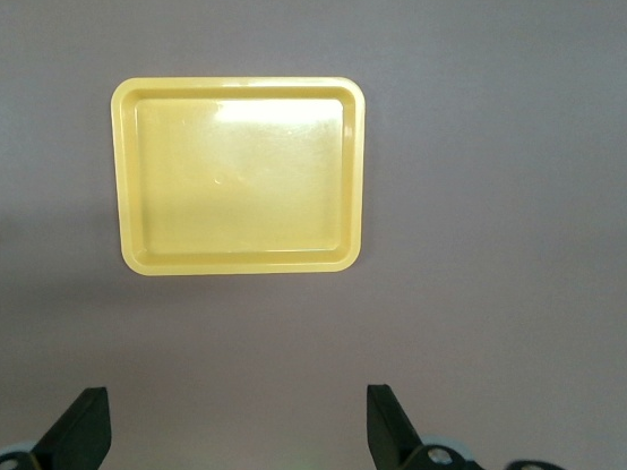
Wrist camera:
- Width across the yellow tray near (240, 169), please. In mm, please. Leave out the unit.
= 329
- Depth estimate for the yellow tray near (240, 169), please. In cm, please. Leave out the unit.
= 61.5
